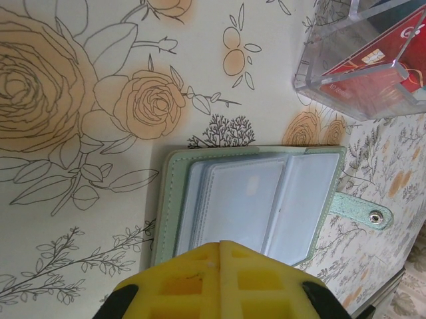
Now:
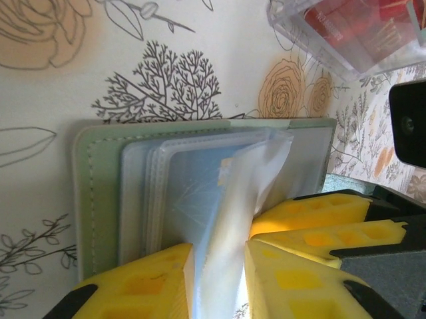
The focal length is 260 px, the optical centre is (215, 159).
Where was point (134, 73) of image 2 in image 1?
[203, 134]
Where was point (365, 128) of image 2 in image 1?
[378, 156]
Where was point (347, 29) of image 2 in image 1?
[354, 92]
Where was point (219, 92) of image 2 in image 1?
[254, 139]
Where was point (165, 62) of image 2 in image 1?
[221, 125]
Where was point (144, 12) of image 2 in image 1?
[213, 99]
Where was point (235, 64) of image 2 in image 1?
[267, 120]
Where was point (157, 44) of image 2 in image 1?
[218, 116]
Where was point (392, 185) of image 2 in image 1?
[409, 205]
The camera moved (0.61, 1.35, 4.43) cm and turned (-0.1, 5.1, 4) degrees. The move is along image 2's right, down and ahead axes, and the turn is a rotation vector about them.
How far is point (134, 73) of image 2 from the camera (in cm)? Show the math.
Match in image 1: (203, 134)
Lens distortion: small
Without the rotation = (203, 134) rotated by (0.1, -5.1, -4) degrees = (178, 135)
Disparity in y = 135 - 73 = 62 px
Pixels from centre = 135 - 159 = -24 px
Depth = (focal length * move down - pixels from centre * move ahead) / disparity = (260 * 1.35 - (-24) * 4.43) / 62 = (351 - (-106.32)) / 62 = 457.32 / 62 = 7.4 cm
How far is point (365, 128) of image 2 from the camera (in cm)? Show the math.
Match in image 1: (378, 156)
Lens distortion: small
Without the rotation = (378, 156) rotated by (0.1, -5.1, -4) degrees = (347, 146)
Disparity in x = 347 - 365 = -18 px
Pixels from centre = 347 - 215 = 132 px
Depth = (focal length * move right - pixels from centre * move ahead) / disparity = (260 * 0.61 - 132 * 4.43) / (-18) = (158.6 - 584.76) / (-18) = -426.16 / (-18) = 23.7 cm
